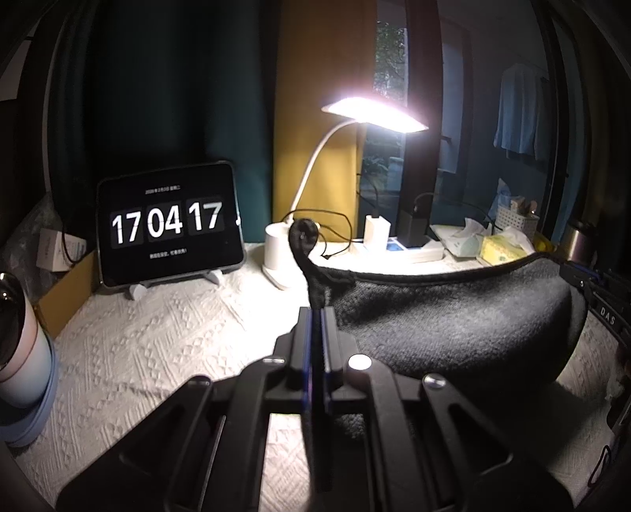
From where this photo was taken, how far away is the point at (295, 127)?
Approx. 34.5 cm.

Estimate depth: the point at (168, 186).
Approx. 33.0 cm.

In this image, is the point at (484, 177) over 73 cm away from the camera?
Yep.

